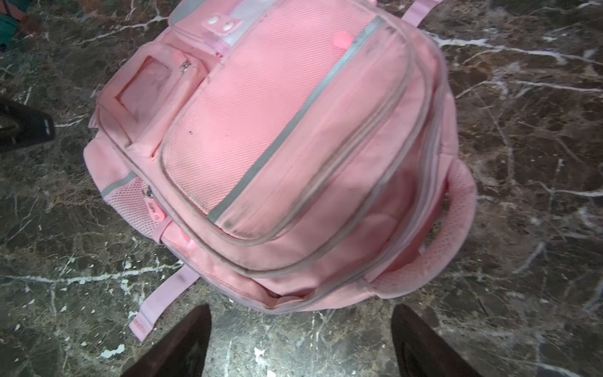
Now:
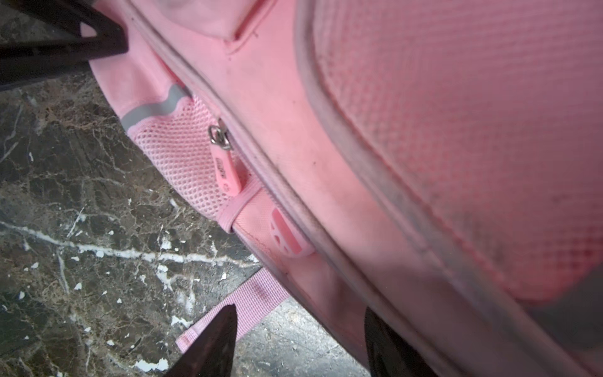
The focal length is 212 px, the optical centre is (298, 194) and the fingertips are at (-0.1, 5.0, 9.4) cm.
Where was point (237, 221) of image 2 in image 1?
[163, 235]
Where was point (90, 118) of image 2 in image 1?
[84, 198]
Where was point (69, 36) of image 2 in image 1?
[76, 153]
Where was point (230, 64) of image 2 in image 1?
[150, 165]
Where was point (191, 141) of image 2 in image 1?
[139, 198]
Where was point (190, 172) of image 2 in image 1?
[137, 213]
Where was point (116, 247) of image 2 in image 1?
[94, 274]
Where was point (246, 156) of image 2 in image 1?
[159, 201]
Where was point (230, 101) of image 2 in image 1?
[151, 178]
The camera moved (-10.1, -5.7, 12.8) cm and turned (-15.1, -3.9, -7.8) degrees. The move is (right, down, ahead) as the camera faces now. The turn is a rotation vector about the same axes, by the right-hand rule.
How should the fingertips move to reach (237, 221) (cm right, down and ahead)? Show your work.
Match in image 1: (163, 235)
Lens distortion: small, but non-square pixels can throw off triangulation
Depth by eye ≈ 12.1 cm
Right of the camera = (x - centre x) · depth / focal length = (237 - 298) · 12.1 / 212 = -3.5 cm
Down from the camera = (y - centre y) · depth / focal length = (221 - 194) · 12.1 / 212 = 1.5 cm
From the fingertips = (right, down, depth) - fingertips = (-3.5, 1.5, 12.1) - (-0.1, 5.0, 9.4) = (-3.4, -3.5, 2.7) cm
Between the fingers? no
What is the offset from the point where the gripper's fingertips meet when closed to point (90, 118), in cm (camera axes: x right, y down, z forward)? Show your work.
Match in image 1: (84, 198)
Lens distortion: small, but non-square pixels can throw off triangulation
Depth by eye ≈ 19.0 cm
Right of the camera ≈ -18.7 cm
Down from the camera ≈ -6.5 cm
From the fingertips = (right, down, depth) - fingertips = (-18.7, -6.5, 19.0) - (-0.1, 5.0, 9.4) = (-18.6, -11.5, 9.6) cm
Between the fingers? no
